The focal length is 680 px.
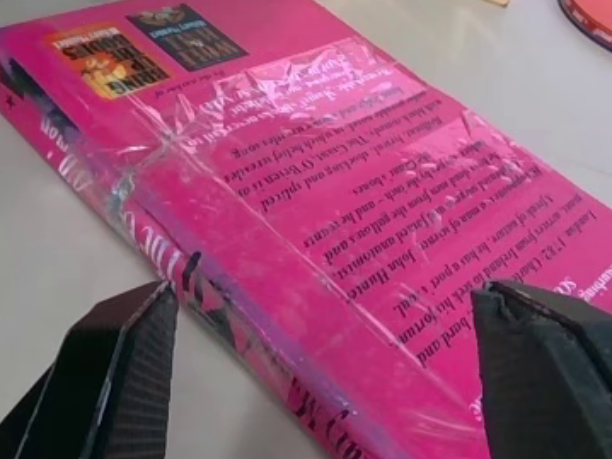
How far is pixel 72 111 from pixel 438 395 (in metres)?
0.14

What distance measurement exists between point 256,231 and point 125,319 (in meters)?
0.12

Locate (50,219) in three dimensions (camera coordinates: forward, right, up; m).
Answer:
(0.205, -0.081, 0.003)

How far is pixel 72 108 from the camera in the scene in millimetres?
209

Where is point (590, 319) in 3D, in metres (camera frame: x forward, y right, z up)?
(0.078, 0.033, -0.010)

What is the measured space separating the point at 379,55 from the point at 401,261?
11.3cm

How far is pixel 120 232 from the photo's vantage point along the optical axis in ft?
0.67

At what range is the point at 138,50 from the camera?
9.39 inches

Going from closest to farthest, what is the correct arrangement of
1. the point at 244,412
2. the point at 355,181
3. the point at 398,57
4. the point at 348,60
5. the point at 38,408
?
the point at 38,408 < the point at 244,412 < the point at 355,181 < the point at 348,60 < the point at 398,57

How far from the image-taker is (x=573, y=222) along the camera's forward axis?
23.8 cm

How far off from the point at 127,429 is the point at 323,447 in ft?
0.38

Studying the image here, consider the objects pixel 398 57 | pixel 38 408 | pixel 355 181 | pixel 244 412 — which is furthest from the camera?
pixel 398 57

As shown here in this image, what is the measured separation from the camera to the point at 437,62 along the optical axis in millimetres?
343

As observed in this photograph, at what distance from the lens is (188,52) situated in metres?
0.25

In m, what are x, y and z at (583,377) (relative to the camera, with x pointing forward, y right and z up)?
(0.071, 0.029, -0.016)

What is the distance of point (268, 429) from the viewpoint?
0.577 ft

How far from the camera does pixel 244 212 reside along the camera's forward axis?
19.9cm

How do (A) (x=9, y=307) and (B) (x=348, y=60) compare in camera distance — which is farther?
(B) (x=348, y=60)

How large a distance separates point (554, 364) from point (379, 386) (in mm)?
101

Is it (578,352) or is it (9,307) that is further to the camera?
(9,307)

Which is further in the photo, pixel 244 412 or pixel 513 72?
pixel 513 72

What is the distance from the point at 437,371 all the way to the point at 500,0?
0.30 metres

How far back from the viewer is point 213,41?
0.26 meters
